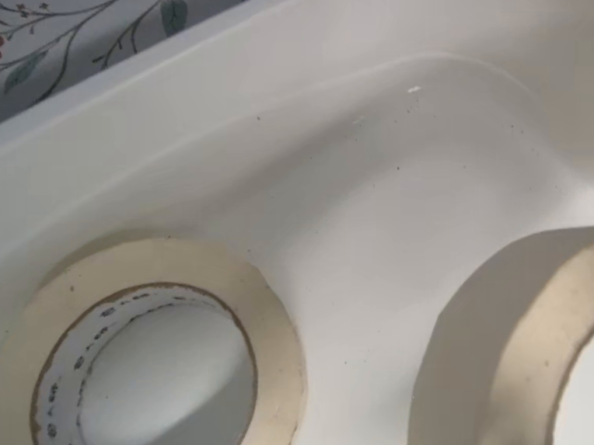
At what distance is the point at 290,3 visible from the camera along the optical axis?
8.55 inches

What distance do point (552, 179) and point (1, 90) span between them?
29.6cm

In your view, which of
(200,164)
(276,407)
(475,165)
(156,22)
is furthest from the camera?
(156,22)

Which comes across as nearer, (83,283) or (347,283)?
(83,283)

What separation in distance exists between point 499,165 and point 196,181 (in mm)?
161

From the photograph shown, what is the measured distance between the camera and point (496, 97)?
297 millimetres

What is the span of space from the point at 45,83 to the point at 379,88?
17.3 cm

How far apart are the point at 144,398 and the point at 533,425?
7.92 inches

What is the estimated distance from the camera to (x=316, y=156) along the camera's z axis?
0.293m

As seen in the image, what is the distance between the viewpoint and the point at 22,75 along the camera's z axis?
322mm

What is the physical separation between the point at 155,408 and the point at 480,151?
20.2 centimetres

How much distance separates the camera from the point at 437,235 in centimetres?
27.6

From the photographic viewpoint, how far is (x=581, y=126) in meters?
0.288

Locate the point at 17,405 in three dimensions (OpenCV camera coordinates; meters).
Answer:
(-0.097, 0.063, 0.235)

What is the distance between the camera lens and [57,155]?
21.7 cm

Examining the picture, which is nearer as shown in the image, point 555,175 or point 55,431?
point 55,431

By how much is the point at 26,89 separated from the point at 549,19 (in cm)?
27.7

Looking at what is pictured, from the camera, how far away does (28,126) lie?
208mm

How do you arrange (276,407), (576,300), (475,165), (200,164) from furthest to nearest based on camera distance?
(475,165) > (200,164) > (276,407) > (576,300)

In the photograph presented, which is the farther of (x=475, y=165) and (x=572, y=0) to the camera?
(x=475, y=165)

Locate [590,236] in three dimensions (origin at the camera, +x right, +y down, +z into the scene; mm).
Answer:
(72, 3, 115)

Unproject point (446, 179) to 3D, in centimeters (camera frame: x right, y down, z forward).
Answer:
(8.5, -2.3, 28.4)

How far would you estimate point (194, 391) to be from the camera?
265mm
